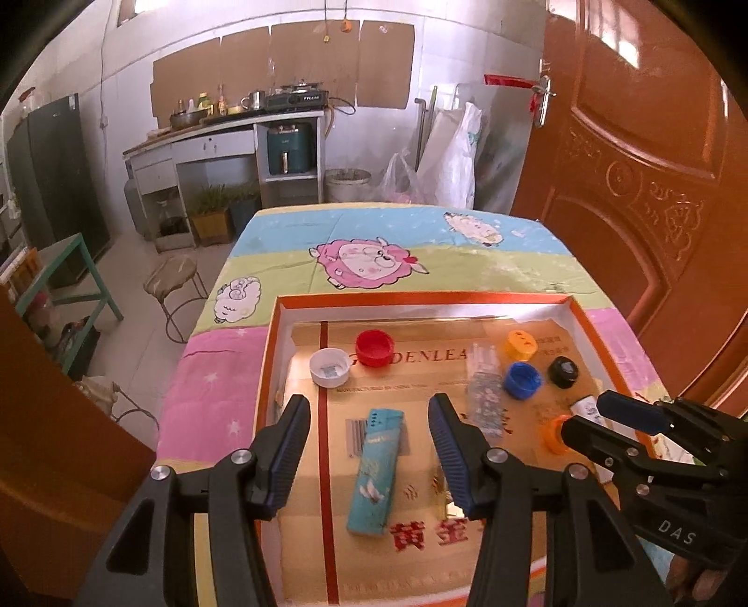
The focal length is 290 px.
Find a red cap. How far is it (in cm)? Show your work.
Position in the image: (375, 346)
Edge pixels: (355, 348), (393, 348)
Span in pixels = 393 − 355 = 38 px
Physical span ≈ 3.0 cm
Depth = focal length × physical span ÷ span in pixels = 290 × 3.0 ÷ 38 = 22.9 cm
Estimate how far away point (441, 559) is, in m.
0.126
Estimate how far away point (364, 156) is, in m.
1.652
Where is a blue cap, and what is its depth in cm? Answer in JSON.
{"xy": [523, 380], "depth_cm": 20.3}
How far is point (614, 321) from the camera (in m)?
0.289
